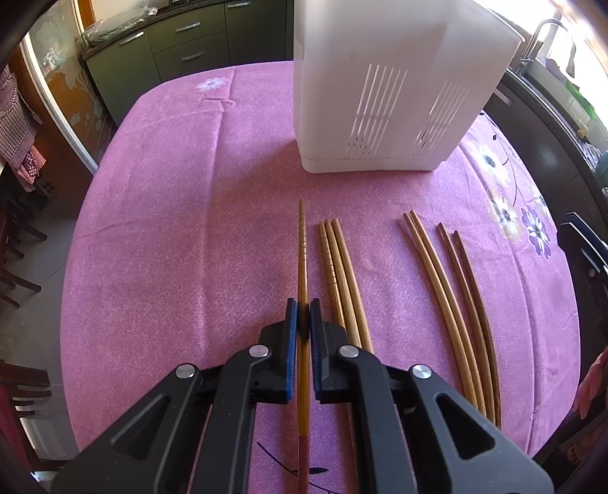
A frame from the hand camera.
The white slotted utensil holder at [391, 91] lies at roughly 104 mm from the camera.
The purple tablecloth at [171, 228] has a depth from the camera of 150 mm.
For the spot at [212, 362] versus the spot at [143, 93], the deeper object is the spot at [143, 93].
